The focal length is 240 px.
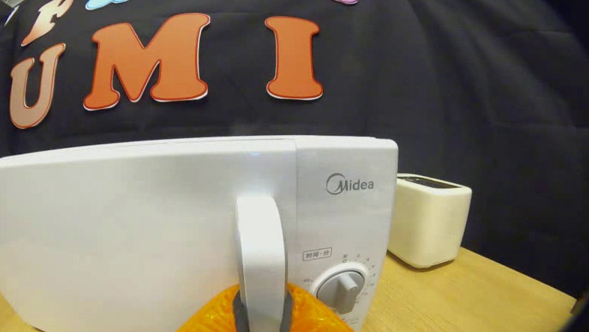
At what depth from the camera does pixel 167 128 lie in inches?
22.39

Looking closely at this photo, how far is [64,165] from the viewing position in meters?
0.089

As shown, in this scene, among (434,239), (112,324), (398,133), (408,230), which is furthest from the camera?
(398,133)

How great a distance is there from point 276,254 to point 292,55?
690 mm

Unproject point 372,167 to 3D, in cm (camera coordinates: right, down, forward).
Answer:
(4.9, 0.0, 14.5)

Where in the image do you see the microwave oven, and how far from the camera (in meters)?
(139, 235), 0.105 meters

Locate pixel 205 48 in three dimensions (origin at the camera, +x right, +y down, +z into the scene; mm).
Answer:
(-234, -380, 567)

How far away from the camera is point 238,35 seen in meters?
0.591

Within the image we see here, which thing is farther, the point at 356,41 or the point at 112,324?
the point at 356,41

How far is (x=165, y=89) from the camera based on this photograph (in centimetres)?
54.8

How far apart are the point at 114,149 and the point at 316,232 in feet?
0.414

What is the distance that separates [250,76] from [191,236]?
0.603 meters

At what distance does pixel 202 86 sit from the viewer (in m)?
0.579

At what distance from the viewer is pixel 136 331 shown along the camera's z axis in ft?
0.343

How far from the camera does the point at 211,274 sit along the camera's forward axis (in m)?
0.118

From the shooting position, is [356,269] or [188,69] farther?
[188,69]

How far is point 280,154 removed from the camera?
0.411 ft

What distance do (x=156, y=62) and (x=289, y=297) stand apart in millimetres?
689
